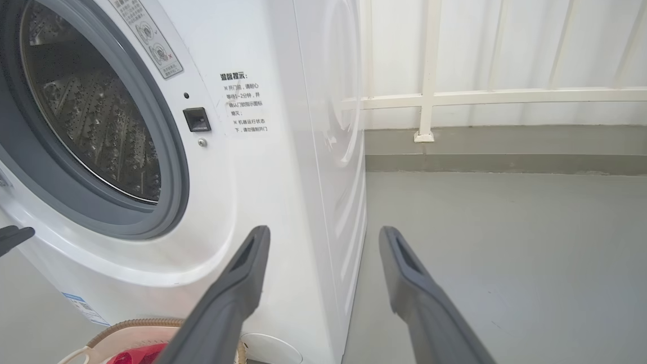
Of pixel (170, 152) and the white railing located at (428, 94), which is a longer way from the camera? The white railing located at (428, 94).
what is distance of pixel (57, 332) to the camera About 22.6 inches.
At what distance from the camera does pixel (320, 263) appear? About 11.9 inches.
